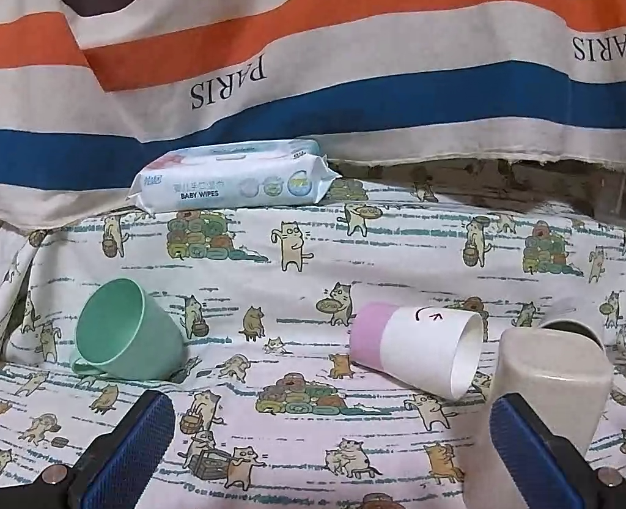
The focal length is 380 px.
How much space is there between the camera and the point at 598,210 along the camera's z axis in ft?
1.379

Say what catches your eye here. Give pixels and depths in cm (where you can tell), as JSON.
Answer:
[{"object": "green mug", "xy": [127, 332]}, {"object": "pink-and-white cup", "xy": [417, 347], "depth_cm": 29.2}, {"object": "beige cup", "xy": [546, 415]}, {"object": "striped cloth", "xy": [320, 29], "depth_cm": 38.9}]

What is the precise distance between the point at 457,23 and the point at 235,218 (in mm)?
337

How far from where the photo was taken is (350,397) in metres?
0.307

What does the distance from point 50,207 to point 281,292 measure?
28.6cm

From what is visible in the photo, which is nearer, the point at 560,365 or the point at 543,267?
the point at 560,365

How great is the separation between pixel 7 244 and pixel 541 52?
66.4cm

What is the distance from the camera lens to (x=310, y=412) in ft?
0.946

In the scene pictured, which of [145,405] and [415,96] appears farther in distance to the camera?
[415,96]

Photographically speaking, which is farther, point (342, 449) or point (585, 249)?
point (585, 249)

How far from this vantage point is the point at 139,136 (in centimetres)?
43.4

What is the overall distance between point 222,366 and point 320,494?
185 millimetres

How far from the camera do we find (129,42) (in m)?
0.352

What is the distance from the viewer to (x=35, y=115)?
317mm

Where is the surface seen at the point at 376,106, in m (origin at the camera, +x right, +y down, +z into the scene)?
(0.073, -0.174, 0.412)

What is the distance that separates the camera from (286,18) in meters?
0.397

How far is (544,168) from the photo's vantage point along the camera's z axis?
0.540m

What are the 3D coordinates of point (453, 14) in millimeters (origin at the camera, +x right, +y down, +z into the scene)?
(157, -283, 351)
